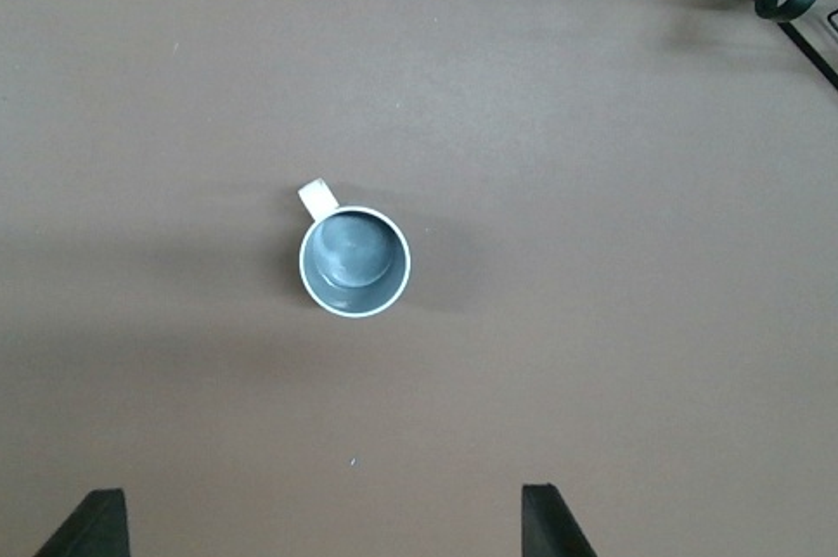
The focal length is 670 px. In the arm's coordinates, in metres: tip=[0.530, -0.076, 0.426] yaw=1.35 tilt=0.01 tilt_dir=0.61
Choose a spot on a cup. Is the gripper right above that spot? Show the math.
Cup: at (354, 260)
Where the gripper would land: (349, 260)
Gap right in the image ≈ 0.004 m
Gap up in the image ≈ 0.000 m
Image right, in the arm's axes = (cos(yaw), sin(yaw)) = (cos(1.35), sin(1.35)) = (0.219, 0.976)
Image up, in the arm's axes = (-sin(yaw), cos(yaw)) = (-0.976, 0.219)
Move = gap right * image right + gap up * image up = 0.004 * (0.219, 0.976) + 0.000 * (-0.976, 0.219) = (0.001, 0.004) m
Target = tip + move = (0.530, -0.076) + (0.001, 0.004) = (0.531, -0.072) m
Length of the move = sqrt(0.001^2 + 0.004^2) = 0.004 m
Lined up (within 0.02 m)? 0.004 < 0.02, so yes
